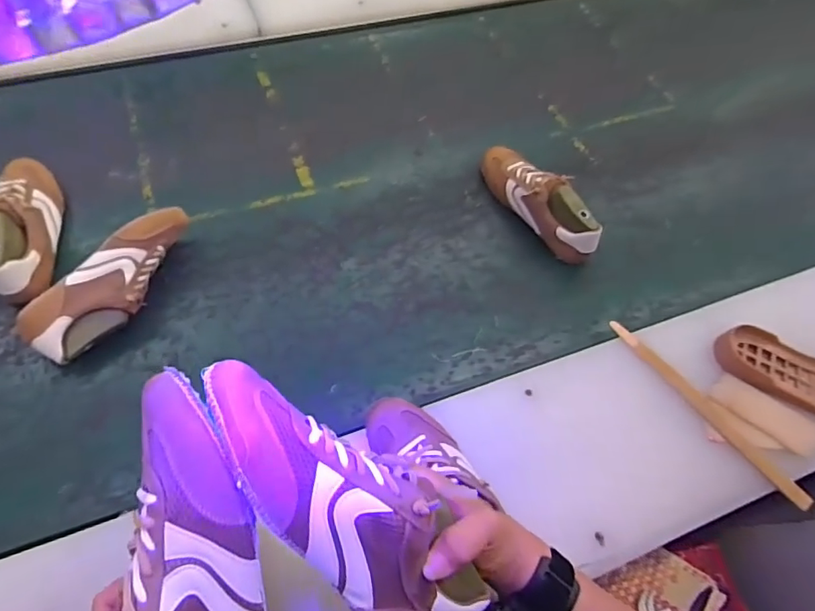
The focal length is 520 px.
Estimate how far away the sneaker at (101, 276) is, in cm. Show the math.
Edges: (31, 347), (188, 218)
Real size across the view ~ 28.6 cm
Size in pixels = sqrt((188 - 31)**2 + (347 - 218)**2) = 203 px
Distance = focal length * real size / size in pixels = 520 * 28.6 / 203 = 73.3 cm
